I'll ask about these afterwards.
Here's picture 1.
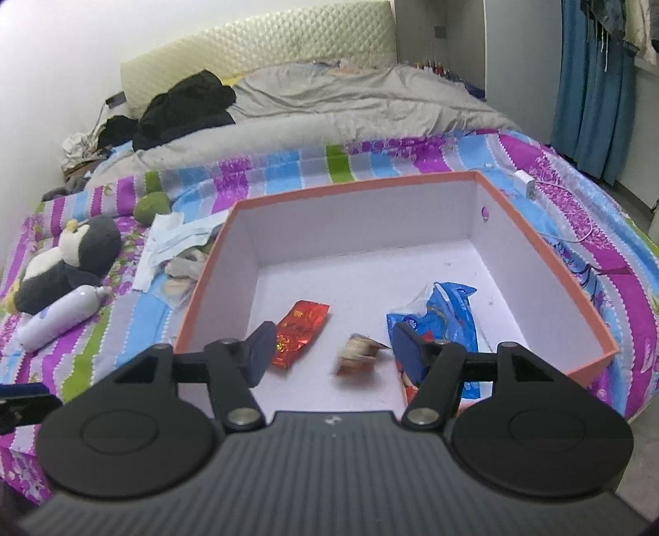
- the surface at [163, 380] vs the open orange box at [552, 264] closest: The surface at [163, 380]
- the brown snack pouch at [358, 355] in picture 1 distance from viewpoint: 0.292 m
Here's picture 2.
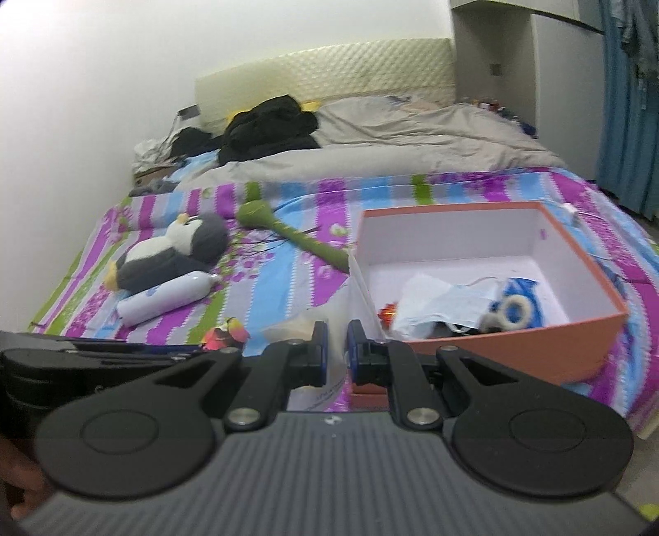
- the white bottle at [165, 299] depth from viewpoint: 0.553 m
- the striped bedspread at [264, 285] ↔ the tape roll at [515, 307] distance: 0.452 m
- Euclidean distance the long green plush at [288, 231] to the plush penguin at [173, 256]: 0.277 m
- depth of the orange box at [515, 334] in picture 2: 0.252 m
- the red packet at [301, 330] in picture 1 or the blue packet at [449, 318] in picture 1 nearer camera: The blue packet
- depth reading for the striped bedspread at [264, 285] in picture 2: 0.594 m
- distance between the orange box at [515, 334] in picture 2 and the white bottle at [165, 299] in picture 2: 0.602 m
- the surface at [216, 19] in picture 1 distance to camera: 1.408 m
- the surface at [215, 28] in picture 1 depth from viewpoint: 1.411 m
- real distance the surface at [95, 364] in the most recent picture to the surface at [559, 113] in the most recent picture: 2.359 m
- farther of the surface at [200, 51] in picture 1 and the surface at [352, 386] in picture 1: The surface at [200, 51] in picture 1
